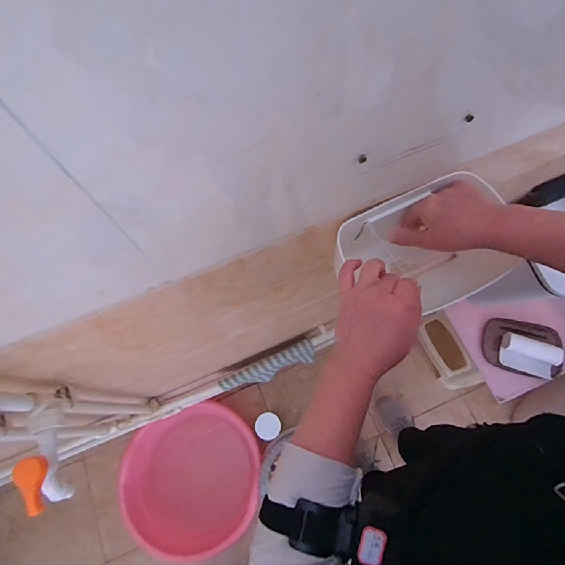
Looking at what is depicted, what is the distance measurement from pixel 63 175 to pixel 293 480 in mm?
292

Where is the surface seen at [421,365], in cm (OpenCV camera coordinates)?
(47.7, 28.5, 123.2)

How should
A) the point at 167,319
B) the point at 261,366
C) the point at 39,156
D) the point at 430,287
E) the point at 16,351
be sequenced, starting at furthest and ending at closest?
the point at 430,287
the point at 261,366
the point at 167,319
the point at 16,351
the point at 39,156

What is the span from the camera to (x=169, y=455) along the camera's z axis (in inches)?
42.26

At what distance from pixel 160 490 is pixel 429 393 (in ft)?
2.865

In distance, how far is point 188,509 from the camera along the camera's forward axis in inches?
40.97

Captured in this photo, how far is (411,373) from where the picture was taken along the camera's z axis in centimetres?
122.6

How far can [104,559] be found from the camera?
1017mm

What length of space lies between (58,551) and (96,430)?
0.573 meters

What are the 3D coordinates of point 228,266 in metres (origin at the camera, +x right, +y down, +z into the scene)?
(-0.061, -0.018, 0.405)

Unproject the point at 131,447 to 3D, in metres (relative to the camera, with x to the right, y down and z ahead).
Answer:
(-0.423, 0.462, 1.008)

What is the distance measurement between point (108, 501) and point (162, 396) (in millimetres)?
492

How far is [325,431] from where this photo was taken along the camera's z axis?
0.312 m

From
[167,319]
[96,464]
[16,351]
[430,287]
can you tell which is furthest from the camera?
[96,464]

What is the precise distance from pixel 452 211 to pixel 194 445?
1.060 m

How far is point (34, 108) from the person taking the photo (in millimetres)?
175

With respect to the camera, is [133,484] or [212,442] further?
[212,442]

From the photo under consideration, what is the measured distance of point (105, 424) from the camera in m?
0.798

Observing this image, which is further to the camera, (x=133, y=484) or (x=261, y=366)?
(x=133, y=484)

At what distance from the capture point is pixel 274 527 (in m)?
0.299

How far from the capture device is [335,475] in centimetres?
32.1

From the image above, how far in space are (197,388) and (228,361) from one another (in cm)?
12.0

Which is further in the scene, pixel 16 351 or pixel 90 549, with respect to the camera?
pixel 90 549
